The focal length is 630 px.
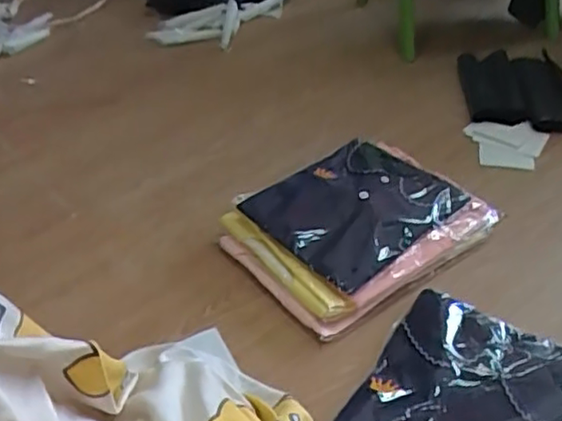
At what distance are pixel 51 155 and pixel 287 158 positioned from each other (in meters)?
0.393

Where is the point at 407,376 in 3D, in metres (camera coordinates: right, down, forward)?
(0.133, 0.176, 0.673)

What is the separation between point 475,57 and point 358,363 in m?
0.748

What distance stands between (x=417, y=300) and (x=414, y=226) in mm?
104

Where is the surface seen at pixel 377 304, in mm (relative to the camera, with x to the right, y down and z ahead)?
(115, 113, 758)

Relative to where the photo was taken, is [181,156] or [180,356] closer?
[180,356]

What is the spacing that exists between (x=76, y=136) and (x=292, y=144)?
369 millimetres

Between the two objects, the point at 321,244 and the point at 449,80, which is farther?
the point at 449,80

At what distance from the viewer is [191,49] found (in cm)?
135.7

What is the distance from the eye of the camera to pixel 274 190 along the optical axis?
0.866m

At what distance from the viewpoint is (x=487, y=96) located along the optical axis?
108.5 cm

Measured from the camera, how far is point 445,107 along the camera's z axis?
1066 millimetres

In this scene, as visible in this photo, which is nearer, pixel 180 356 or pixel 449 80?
pixel 180 356

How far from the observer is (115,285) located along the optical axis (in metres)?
0.833

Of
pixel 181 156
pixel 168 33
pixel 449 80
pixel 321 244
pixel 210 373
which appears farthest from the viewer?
pixel 168 33

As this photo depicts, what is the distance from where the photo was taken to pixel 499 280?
0.799 metres

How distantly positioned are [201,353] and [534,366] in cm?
35.1

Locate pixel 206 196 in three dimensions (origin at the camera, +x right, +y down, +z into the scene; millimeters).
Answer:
(-109, -20, 925)

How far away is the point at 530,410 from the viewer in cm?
64.0

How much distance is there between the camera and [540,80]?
3.603 feet

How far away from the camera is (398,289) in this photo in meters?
0.775

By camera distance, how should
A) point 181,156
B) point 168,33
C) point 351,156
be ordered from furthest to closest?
point 168,33, point 181,156, point 351,156

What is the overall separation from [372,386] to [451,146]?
477 millimetres
